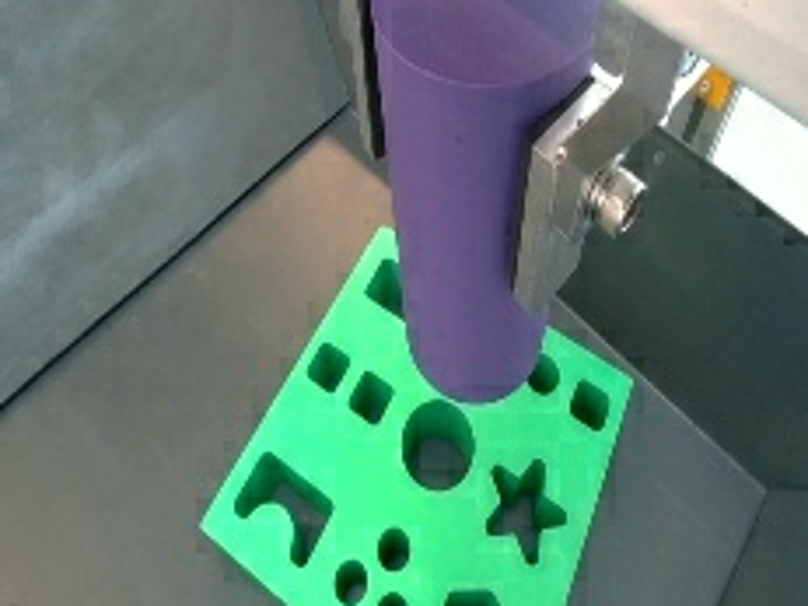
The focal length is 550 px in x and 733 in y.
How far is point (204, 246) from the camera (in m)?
0.524
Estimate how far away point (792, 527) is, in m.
0.397
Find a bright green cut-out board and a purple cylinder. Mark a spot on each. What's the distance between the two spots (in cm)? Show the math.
Bright green cut-out board: pixel (323, 509), depth: about 40.3 cm
Purple cylinder: pixel (480, 36), depth: about 11.6 cm
Offset in the image plane: about 18.4 cm
Depth offset = 40.3 - 11.6 = 28.7 cm
Straight-line distance = sqrt(offset in the image plane^2 + depth offset^2) = sqrt(18.4^2 + 28.7^2) = 34.1 cm
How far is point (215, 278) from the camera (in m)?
0.510
